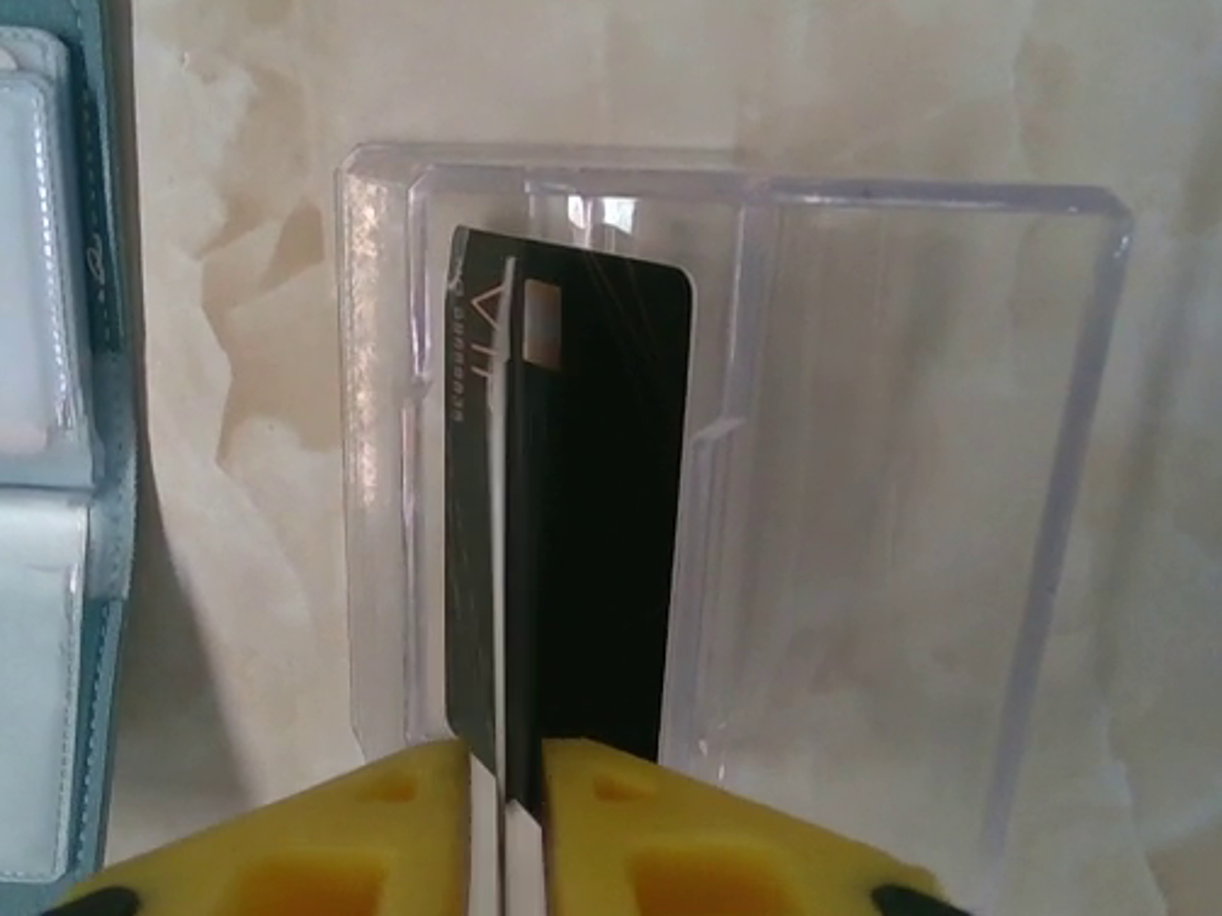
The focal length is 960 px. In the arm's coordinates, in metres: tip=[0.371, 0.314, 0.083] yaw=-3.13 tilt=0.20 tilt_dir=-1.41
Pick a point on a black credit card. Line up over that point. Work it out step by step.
Black credit card: at (603, 319)
Where the gripper would land: (512, 691)
Offset right in the picture ≈ 0.009 m
Offset up in the picture ≈ 0.043 m
Picture right, in the arm's axes = (cos(yaw), sin(yaw)) = (cos(-3.13), sin(-3.13)) = (-1.000, -0.012)
Picture up, in the arm's axes = (-sin(yaw), cos(yaw)) = (0.012, -1.000)
Move = offset right · picture right + offset up · picture up = 0.009 · (-1.000, -0.012) + 0.043 · (0.012, -1.000) = (-0.008, -0.043) m
Target = tip + move = (0.371, 0.314) + (-0.008, -0.043) = (0.363, 0.271) m
Distance to move = √((-0.008)² + (-0.043)²) = 0.044 m
Lined up before moving (within 0.02 m)? 0.044 ≥ 0.02, so no
